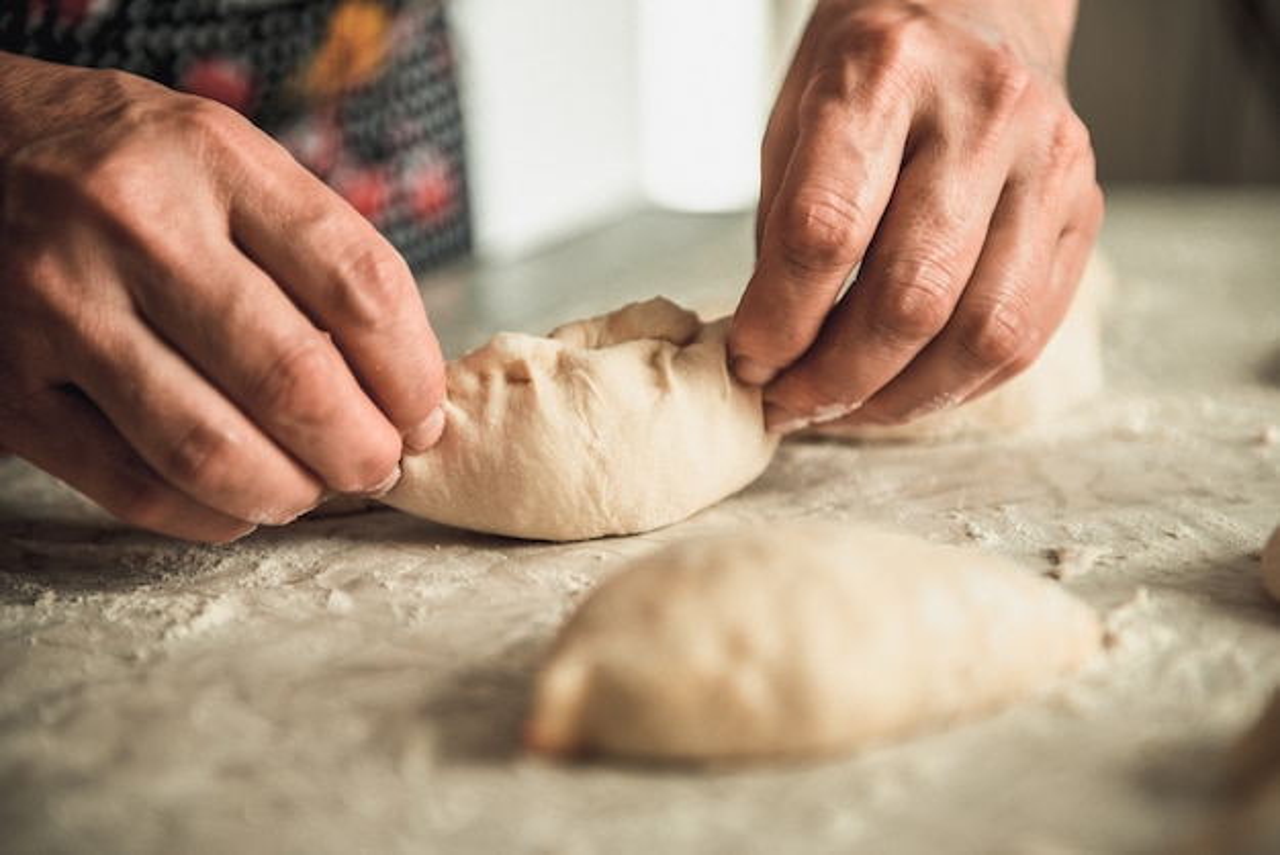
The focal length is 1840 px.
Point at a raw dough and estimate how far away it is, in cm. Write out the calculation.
Pixel: (800, 647)
Edge pixels: (538, 680), (1090, 610)
Span in pixels = sqrt((1090 - 538)^2 + (680 - 610)^2) = 556 px
Physical span ≈ 12.3 cm
Distance from the camera = focal length * physical span / span in pixels = 1840 * 12.3 / 556 = 40.7 cm
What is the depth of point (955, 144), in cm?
51.1
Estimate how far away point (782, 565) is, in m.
0.418
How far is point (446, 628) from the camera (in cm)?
46.6
